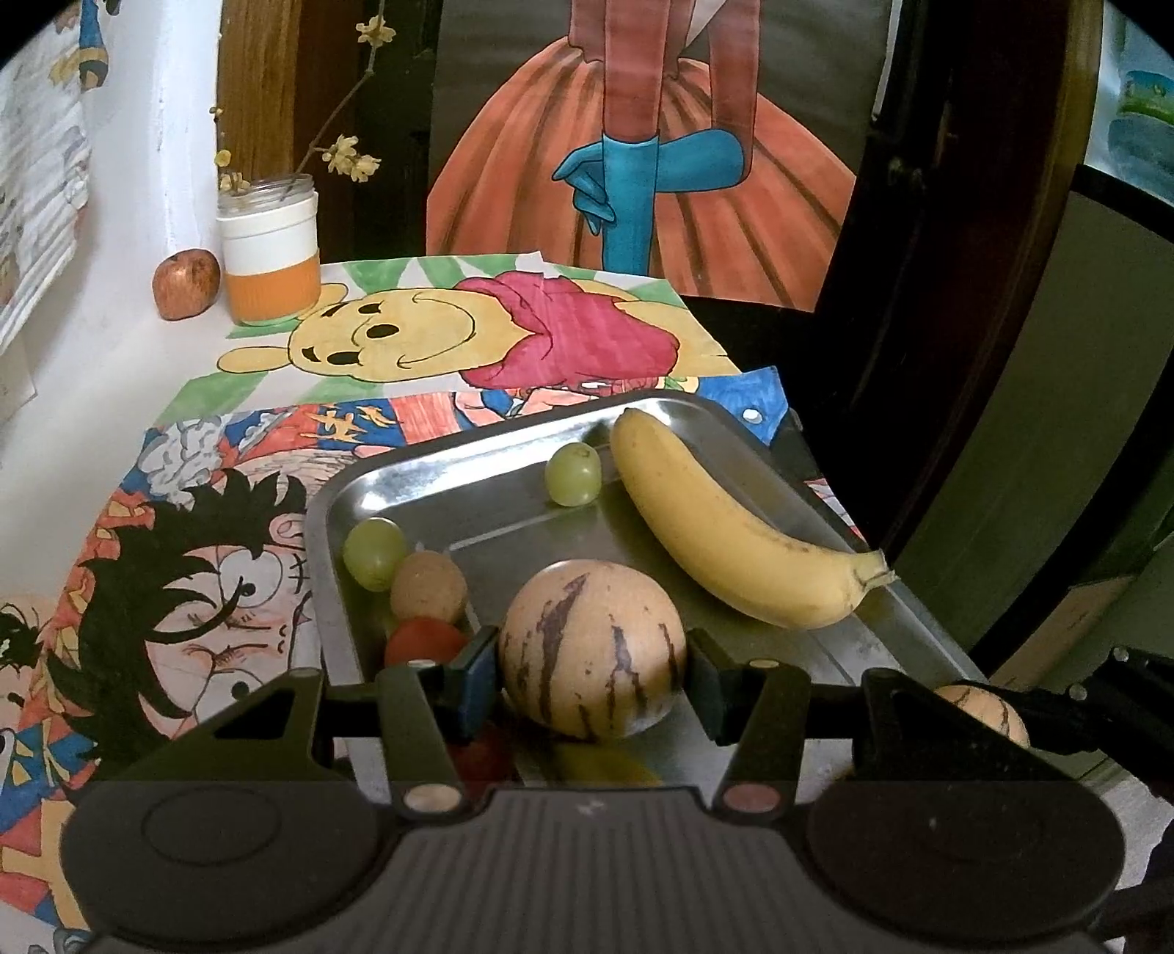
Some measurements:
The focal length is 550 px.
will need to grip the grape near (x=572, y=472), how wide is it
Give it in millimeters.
23 millimeters.
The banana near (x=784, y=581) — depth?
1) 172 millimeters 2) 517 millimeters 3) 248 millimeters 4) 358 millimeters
1
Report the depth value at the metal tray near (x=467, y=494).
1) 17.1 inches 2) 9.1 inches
2
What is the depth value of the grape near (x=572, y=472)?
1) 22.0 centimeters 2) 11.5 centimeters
1
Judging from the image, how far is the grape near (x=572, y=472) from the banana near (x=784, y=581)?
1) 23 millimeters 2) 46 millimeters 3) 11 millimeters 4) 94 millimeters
4
